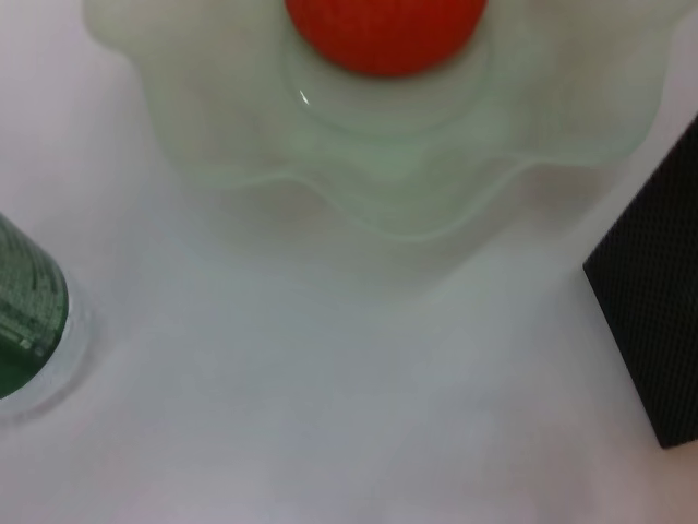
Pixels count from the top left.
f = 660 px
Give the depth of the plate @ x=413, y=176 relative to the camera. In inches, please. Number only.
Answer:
10.4
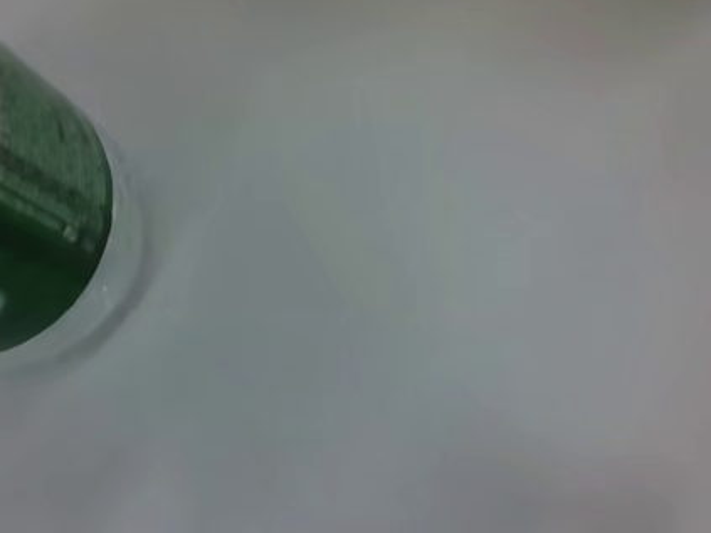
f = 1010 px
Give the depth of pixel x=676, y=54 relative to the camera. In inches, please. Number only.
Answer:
8.5
